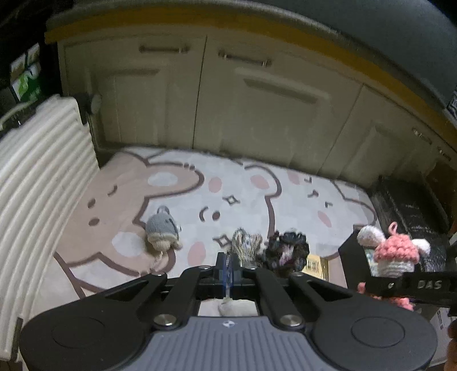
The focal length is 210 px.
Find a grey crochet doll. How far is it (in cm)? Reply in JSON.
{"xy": [162, 229], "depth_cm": 31.2}
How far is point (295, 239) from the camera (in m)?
0.302
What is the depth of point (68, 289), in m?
0.253
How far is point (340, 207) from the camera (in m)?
0.493
